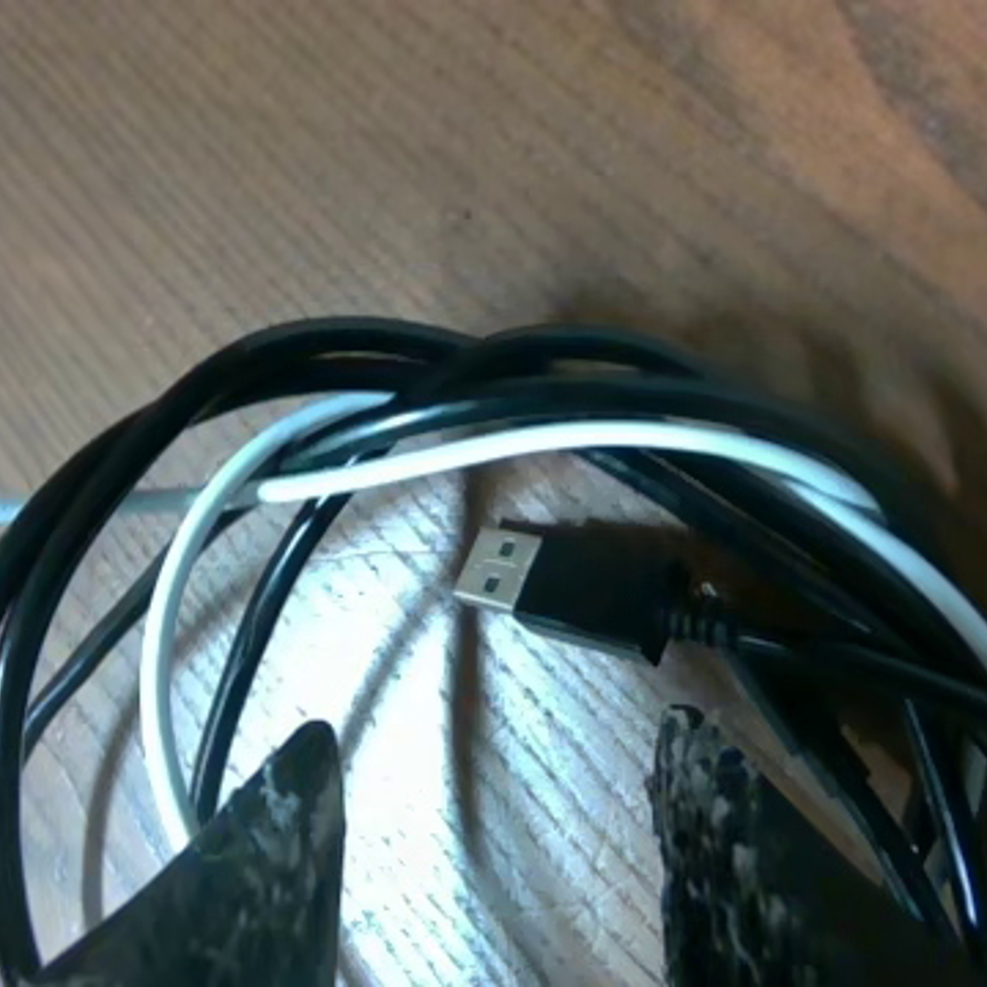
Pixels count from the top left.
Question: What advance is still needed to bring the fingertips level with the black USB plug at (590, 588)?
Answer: About 0.037 metres along the axis.

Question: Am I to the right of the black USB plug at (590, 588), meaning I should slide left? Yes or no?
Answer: no

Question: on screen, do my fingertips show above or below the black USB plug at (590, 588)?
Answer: In the shot, the fingertips are below the black USB plug at (590, 588).

